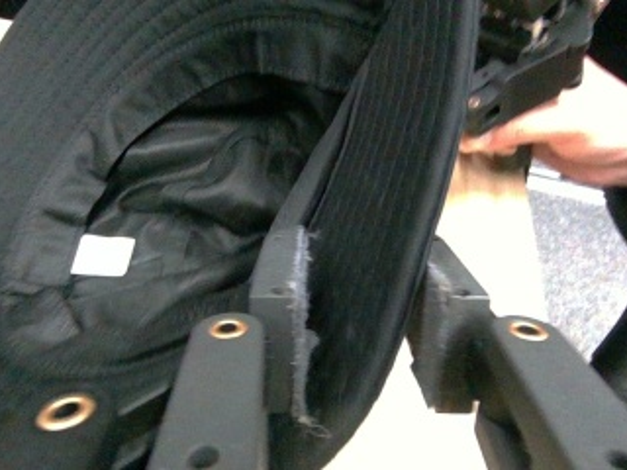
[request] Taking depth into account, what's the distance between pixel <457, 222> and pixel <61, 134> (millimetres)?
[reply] About 251 mm, straight-line.
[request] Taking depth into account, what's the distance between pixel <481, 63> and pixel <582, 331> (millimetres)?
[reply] About 1009 mm, straight-line.
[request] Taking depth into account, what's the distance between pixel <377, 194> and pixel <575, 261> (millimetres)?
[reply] About 1244 mm, straight-line.
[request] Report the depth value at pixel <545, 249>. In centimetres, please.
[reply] Pixel <545, 249> sits about 115.1 cm away.
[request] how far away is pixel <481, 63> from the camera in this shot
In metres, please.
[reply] Looks like 0.231 m.
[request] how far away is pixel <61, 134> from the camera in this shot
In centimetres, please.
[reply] It's 24.8 cm away.
